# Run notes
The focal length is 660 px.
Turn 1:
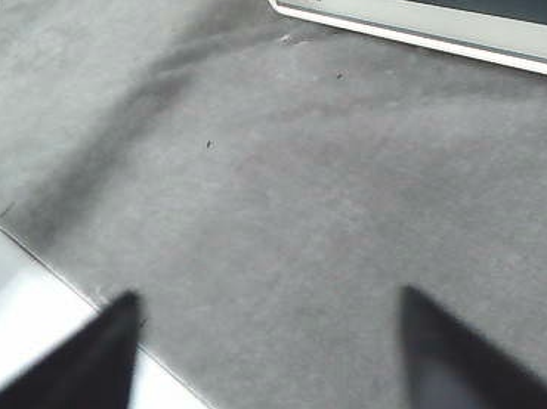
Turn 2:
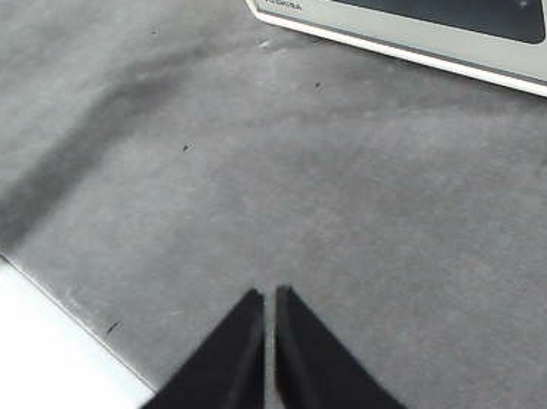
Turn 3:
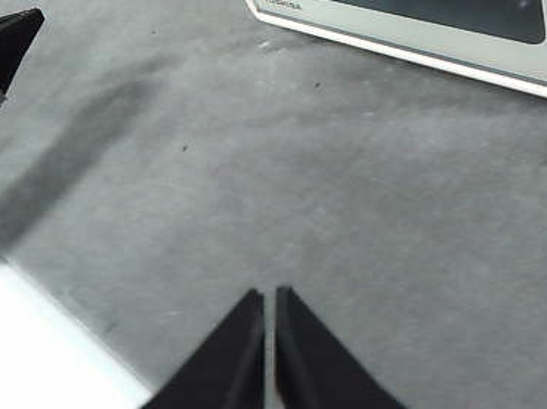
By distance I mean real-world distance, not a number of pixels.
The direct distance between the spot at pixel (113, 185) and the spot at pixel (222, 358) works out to nineteen inches.
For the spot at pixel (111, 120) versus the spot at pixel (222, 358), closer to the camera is the spot at pixel (222, 358).
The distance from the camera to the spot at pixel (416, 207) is eighteen inches.
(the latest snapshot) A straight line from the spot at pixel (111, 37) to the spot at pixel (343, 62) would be eleven inches long.
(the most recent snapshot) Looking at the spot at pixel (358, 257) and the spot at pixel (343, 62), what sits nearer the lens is the spot at pixel (358, 257).
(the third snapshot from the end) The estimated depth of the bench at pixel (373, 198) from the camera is eighteen inches.
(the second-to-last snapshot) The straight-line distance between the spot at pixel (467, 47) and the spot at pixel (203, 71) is ten inches.
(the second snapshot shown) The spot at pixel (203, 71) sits twenty-four inches from the camera.
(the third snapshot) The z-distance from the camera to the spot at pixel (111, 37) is twenty-seven inches.
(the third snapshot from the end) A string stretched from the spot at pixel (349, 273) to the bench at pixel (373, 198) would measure two inches.
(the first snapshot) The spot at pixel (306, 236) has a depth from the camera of eighteen inches.
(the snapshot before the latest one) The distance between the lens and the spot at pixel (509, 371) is fifteen inches.
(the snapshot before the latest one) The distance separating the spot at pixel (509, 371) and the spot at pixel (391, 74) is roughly ten inches.
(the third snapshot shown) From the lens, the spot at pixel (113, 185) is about twenty-two inches away.
